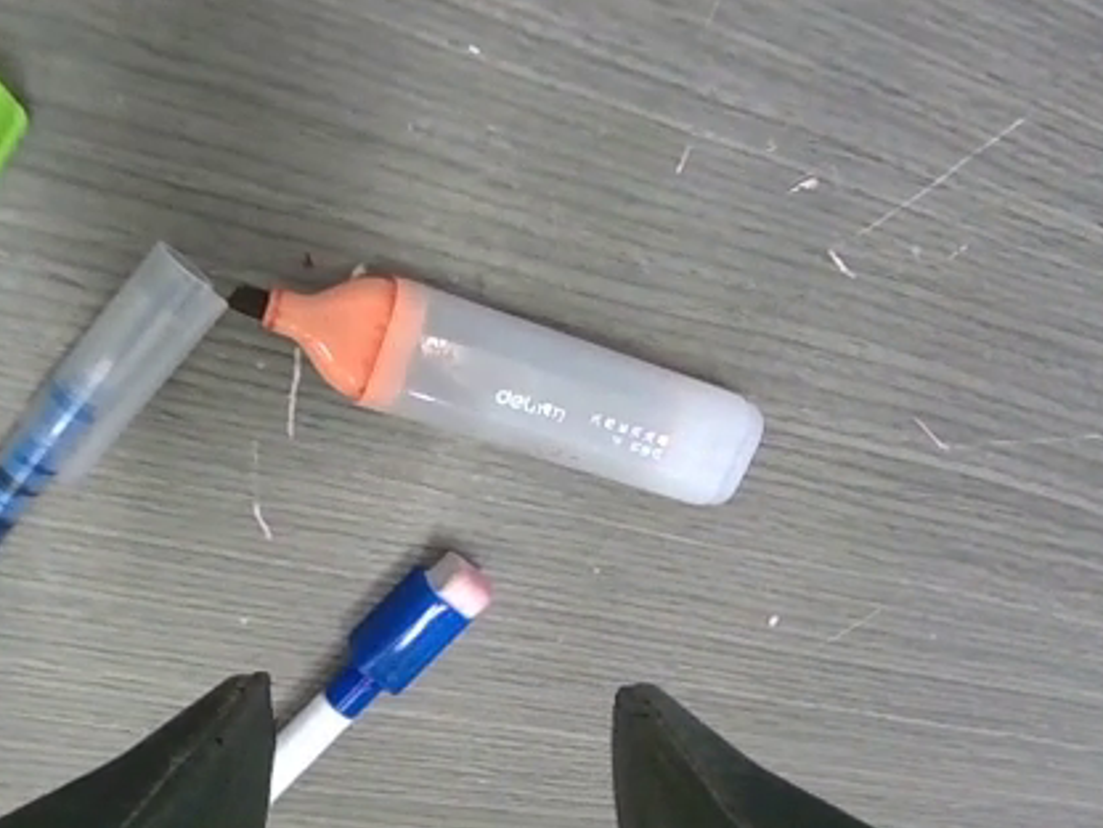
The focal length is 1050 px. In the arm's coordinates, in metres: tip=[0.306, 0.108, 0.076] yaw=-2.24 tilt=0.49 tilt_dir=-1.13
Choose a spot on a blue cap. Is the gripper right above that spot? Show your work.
Blue cap: at (444, 598)
Where the gripper would land: (368, 522)
Error right in the picture: about 0.013 m
Error up in the picture: about -0.013 m
Picture right, in the arm's axes = (cos(yaw), sin(yaw)) = (cos(-2.24), sin(-2.24)) = (-0.620, -0.784)
Picture up, in the arm's axes = (-sin(yaw), cos(yaw)) = (0.784, -0.620)
Move = error right * picture right + error up * picture up = 0.013 * (-0.620, -0.784) + (-0.013) * (0.784, -0.620) = (-0.018, -0.002) m
Goal = tip + move = (0.306, 0.108) + (-0.018, -0.002) = (0.288, 0.106) m
Length of the move = sqrt((-0.018)^2 + (-0.002)^2) = 0.018 m
Lined up (within 0.02 m)? 0.018 < 0.02, so yes
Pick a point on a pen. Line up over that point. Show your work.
Pen: at (160, 314)
Where the gripper would land: (368, 522)
Error right in the picture: about -0.035 m
Error up in the picture: about 0.045 m
Picture right, in the arm's axes = (cos(yaw), sin(yaw)) = (cos(-2.24), sin(-2.24)) = (-0.620, -0.784)
Picture up, in the arm's axes = (-sin(yaw), cos(yaw)) = (0.784, -0.620)
Move = error right * picture right + error up * picture up = -0.035 * (-0.620, -0.784) + 0.045 * (0.784, -0.620) = (0.057, 0.000) m
Goal = tip + move = (0.306, 0.108) + (0.057, 0.000) = (0.363, 0.108) m
Length of the move = sqrt(0.057^2 + 0.000^2) = 0.057 m
Lined up to begin with (within 0.02 m)? 0.057 >= 0.02, so no
